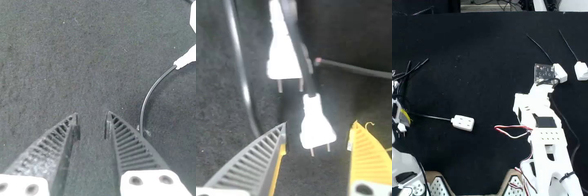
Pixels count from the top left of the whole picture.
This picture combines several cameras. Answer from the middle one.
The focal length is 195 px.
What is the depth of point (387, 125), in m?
0.142
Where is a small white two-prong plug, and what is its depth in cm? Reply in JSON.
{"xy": [318, 129], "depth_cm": 12.3}
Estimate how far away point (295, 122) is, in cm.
13.1
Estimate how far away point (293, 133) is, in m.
0.136
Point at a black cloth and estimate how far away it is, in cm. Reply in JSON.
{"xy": [209, 86], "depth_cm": 11.0}
